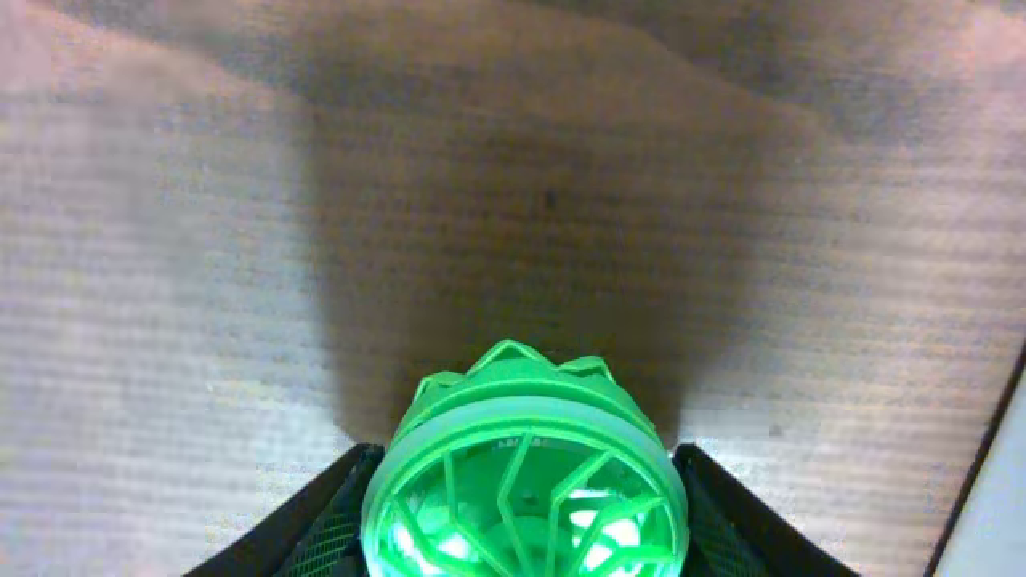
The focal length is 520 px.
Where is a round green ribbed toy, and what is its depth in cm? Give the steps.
Pixel: (525, 488)
Edges: (385, 459), (667, 459)
Size in the image = 667 − 385 = 282 px
Real size ≈ 4.1 cm
Distance = focal length × real size ÷ size in the image = 520 × 4.1 ÷ 282 = 7.6 cm
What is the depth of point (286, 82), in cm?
8.0
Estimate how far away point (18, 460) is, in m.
0.10
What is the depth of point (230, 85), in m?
0.08
